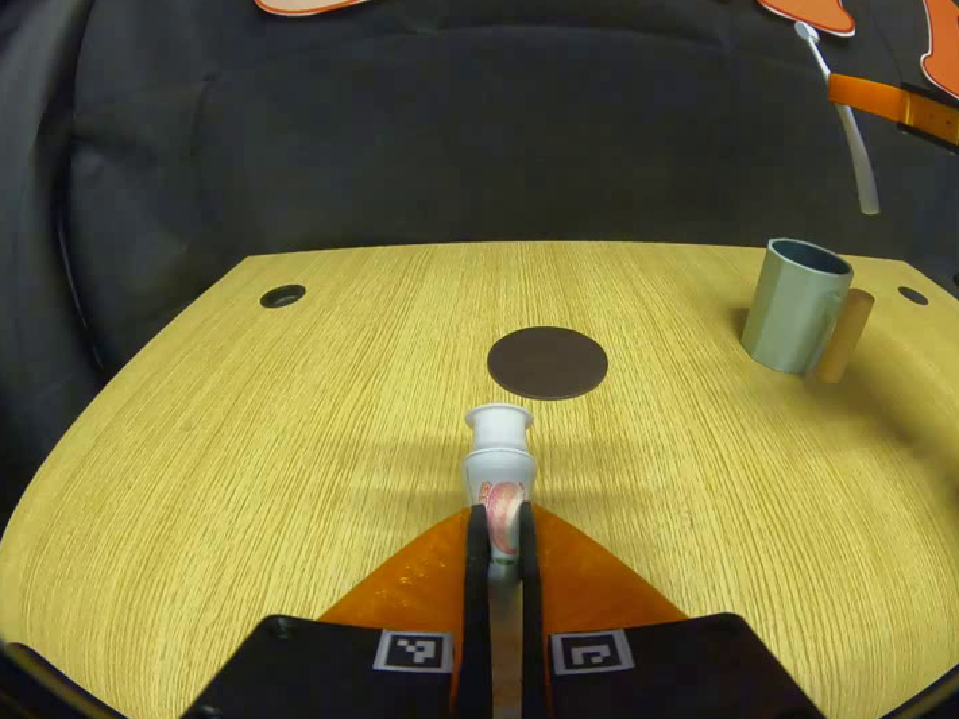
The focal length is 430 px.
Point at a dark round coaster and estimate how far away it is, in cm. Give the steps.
Location: (548, 364)
Edge pixels: (487, 362), (607, 362)
Size in pixels = 607 − 487 = 120 px
Actual size ≈ 10.2 cm
Distance from the camera = focal length × actual size ÷ size in pixels = 430 × 10.2 ÷ 120 = 36.5 cm
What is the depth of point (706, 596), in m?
0.182
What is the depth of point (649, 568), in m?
0.203
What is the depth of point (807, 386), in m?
0.318
